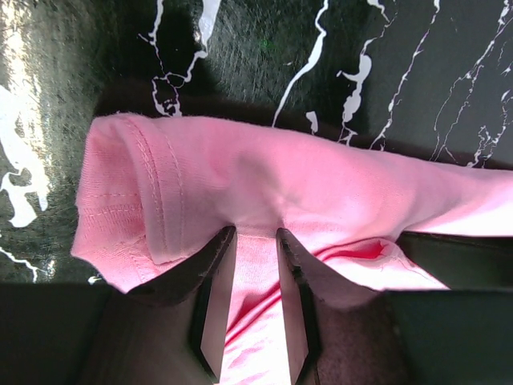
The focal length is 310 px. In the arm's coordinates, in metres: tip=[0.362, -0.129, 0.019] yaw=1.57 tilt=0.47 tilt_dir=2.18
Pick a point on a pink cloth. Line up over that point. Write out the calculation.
Pink cloth: pixel (166, 180)
Going straight down, the gripper lands at: (253, 235)
Gap right in the picture: about -0.036 m
Gap up in the picture: about 0.047 m
Picture right, in the arm's axes = (cos(yaw), sin(yaw)) = (cos(1.57), sin(1.57)) = (0.001, 1.000)
Picture up, in the arm's axes = (-sin(yaw), cos(yaw)) = (-1.000, 0.001)
Move = gap right * picture right + gap up * picture up = -0.036 * (0.001, 1.000) + 0.047 * (-1.000, 0.001) = (-0.047, -0.036) m
Goal = tip + move = (0.362, -0.129) + (-0.047, -0.036) = (0.315, -0.165) m
Length of the move = sqrt((-0.047)^2 + (-0.036)^2) = 0.059 m
Lined up before the move (within 0.02 m)? 0.059 >= 0.02, so no
